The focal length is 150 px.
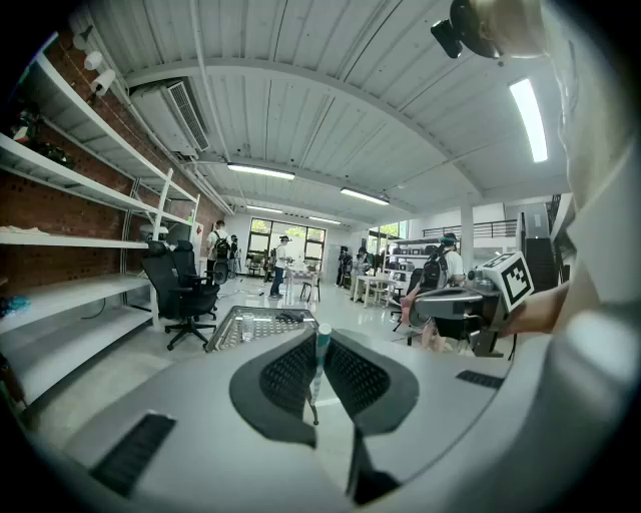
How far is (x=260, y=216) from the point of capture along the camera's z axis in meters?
5.29

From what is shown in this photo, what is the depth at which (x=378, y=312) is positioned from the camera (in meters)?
3.40

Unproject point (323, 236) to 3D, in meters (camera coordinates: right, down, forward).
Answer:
(0.064, -0.699, 5.527)

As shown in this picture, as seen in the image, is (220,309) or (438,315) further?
(220,309)

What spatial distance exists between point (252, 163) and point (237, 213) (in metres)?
3.24

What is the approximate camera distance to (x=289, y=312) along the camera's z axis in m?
1.11

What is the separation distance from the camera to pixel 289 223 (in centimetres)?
538.9

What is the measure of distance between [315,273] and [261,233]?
3005 millimetres

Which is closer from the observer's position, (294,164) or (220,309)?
(220,309)

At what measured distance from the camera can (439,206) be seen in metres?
3.26

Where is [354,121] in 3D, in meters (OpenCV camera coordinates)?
(0.432, -1.773, 1.586)

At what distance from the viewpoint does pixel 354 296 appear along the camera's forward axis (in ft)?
13.80

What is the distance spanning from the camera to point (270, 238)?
17.231 ft

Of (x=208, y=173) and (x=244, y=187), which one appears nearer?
(x=208, y=173)

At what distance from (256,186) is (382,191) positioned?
3.38m

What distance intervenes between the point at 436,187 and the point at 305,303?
4.01 m

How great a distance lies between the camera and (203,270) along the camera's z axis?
3024 mm

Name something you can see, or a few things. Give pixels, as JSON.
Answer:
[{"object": "thin white straw", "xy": [316, 370]}, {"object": "dark mesh-topped table", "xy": [262, 324]}]
